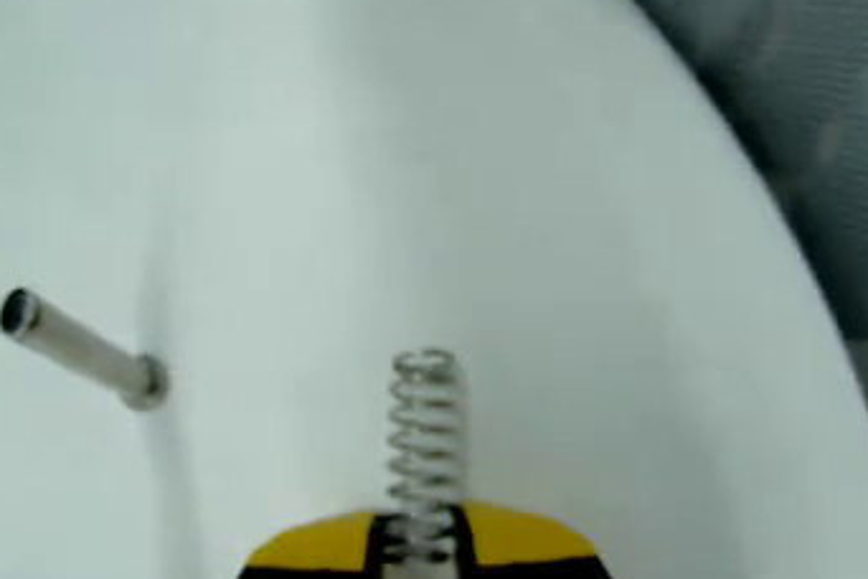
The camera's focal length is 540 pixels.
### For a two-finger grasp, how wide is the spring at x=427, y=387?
roughly 17 mm

